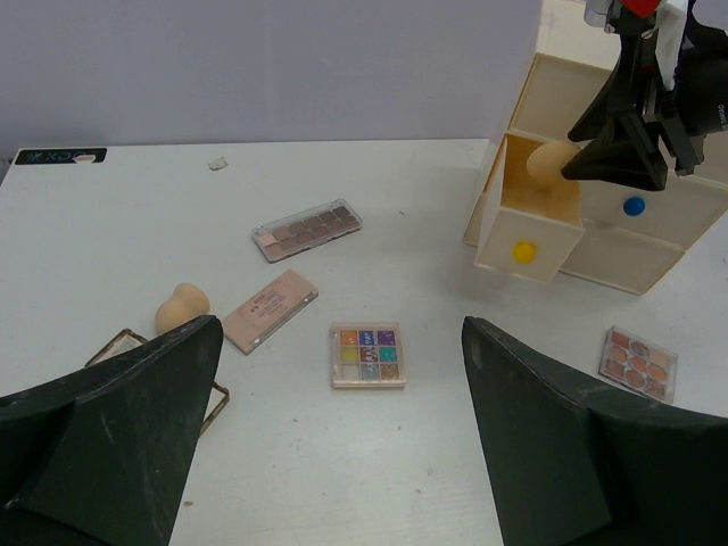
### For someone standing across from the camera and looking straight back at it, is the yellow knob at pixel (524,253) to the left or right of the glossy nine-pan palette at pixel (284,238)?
Left

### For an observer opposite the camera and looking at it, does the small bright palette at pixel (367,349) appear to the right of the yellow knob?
Yes

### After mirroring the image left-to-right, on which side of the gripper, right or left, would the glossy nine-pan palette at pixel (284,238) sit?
Right

